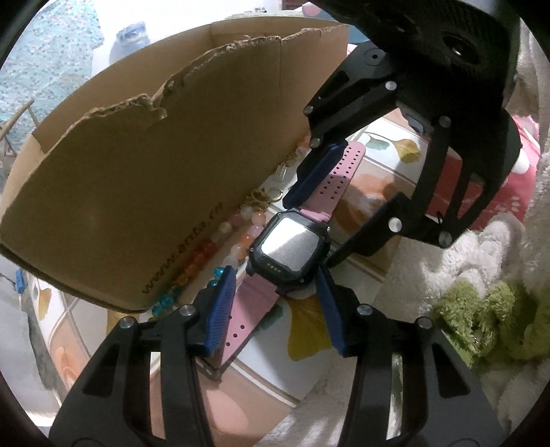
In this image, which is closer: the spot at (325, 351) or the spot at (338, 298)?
The spot at (338, 298)
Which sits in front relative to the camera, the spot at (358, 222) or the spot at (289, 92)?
The spot at (289, 92)
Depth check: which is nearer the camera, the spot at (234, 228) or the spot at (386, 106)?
The spot at (386, 106)
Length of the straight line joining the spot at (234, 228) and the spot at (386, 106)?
128 mm
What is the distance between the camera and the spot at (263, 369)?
103 mm
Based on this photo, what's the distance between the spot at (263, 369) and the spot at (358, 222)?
122 mm
